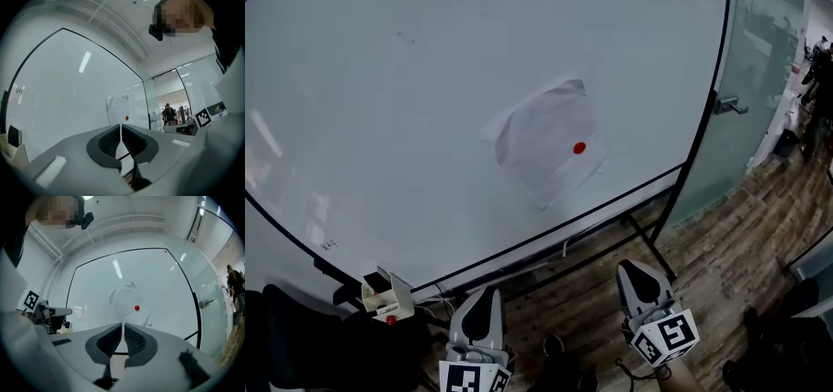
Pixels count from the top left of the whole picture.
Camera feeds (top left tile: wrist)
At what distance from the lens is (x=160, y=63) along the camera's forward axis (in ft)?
5.575

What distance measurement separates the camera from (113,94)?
1.257 feet

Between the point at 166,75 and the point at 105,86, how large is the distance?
3430 mm

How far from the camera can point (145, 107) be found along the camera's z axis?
29.06 inches

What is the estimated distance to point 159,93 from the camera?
2.663 meters

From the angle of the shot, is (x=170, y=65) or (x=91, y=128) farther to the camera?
(x=170, y=65)

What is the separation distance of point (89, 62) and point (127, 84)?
0.373m

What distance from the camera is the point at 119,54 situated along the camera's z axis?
1262 millimetres

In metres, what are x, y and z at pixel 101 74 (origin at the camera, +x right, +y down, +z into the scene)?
(-0.132, -0.152, 0.349)

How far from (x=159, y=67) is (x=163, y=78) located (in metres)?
1.222

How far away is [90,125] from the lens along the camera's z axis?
0.234 metres

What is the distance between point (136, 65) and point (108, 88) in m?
2.085

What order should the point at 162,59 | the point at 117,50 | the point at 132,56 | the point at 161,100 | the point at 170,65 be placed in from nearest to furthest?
the point at 117,50, the point at 170,65, the point at 162,59, the point at 132,56, the point at 161,100

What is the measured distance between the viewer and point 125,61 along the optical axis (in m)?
1.349

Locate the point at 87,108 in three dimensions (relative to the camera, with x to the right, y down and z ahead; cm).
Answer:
(-16.0, 5.0, 24.3)

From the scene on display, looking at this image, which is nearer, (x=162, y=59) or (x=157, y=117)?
(x=157, y=117)

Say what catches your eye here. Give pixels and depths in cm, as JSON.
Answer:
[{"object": "paper", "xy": [117, 108], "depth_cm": 37.7}]

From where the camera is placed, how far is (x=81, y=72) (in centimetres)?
25.7
